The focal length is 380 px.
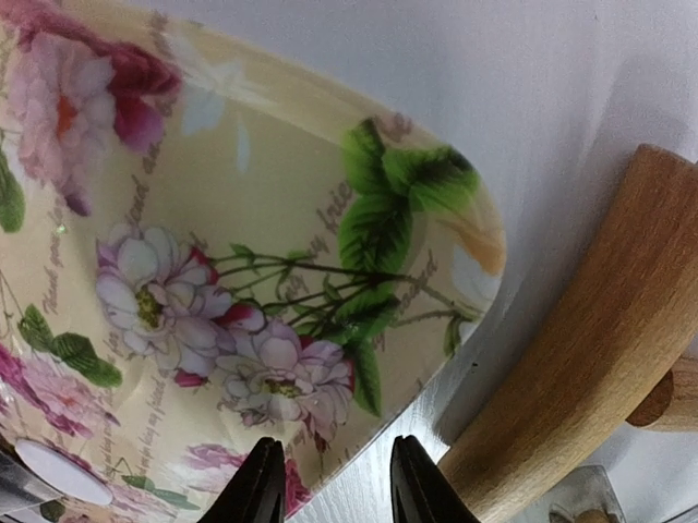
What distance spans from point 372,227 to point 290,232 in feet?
0.049

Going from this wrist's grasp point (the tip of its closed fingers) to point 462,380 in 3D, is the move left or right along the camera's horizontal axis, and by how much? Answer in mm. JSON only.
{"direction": "right", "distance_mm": 30}

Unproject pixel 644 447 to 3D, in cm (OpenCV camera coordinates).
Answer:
(14.2, 8.7, 12.1)

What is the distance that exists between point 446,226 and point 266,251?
3.3 centimetres

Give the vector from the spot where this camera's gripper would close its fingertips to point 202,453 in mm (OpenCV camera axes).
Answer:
(-48, 12, 13)

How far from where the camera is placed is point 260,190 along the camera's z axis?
2.53 inches

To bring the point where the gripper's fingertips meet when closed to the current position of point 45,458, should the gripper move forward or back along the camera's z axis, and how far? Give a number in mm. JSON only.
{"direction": "forward", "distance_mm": 29}

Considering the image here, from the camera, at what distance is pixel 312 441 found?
0.310 ft

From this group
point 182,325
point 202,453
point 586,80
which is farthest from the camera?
point 202,453

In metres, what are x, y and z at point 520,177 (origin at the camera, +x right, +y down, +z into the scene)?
(0.034, -0.016, 0.065)

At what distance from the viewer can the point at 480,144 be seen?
2.44 inches

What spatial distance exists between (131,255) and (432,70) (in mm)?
68

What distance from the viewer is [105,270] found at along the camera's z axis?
0.072 metres

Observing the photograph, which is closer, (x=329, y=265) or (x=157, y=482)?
(x=329, y=265)

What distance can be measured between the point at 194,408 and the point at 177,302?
0.122 feet

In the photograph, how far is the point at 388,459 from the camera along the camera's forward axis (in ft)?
0.362

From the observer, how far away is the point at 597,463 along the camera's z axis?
0.404 ft

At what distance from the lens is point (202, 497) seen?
12.7 cm

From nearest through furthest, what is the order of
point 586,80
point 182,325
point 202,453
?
point 586,80 → point 182,325 → point 202,453

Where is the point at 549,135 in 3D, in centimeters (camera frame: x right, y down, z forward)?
(3.9, -2.4, 6.0)

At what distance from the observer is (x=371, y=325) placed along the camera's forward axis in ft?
0.258

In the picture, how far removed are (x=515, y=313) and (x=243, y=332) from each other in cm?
6.2

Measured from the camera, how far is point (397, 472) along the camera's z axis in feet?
0.285

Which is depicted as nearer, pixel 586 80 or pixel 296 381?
pixel 586 80

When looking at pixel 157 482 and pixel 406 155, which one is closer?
pixel 406 155

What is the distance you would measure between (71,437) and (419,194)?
0.151 meters

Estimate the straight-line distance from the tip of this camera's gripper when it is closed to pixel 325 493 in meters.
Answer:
0.048
